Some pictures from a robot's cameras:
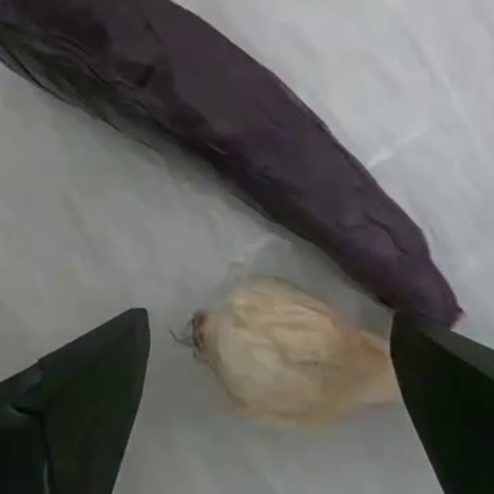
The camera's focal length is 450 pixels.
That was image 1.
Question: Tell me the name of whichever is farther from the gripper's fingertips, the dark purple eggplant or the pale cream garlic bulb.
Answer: dark purple eggplant

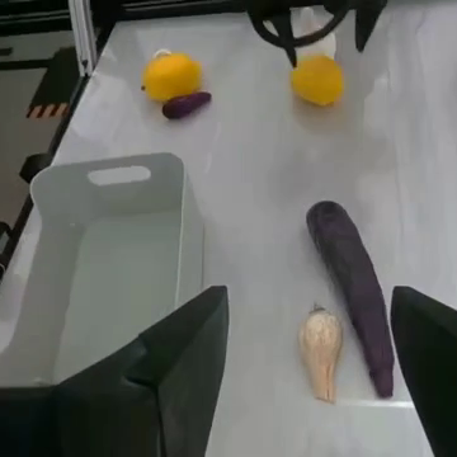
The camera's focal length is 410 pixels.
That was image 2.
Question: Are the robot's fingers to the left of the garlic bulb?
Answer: Yes

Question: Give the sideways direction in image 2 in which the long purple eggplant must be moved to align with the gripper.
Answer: left

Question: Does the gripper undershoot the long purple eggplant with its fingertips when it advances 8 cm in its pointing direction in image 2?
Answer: Yes

